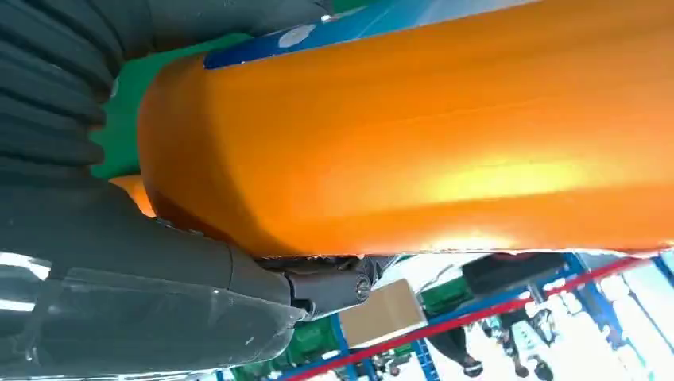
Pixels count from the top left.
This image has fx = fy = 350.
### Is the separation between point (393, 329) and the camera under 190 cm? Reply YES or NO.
YES

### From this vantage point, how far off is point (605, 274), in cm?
187.5

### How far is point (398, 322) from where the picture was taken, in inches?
35.0

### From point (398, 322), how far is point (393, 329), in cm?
2.2

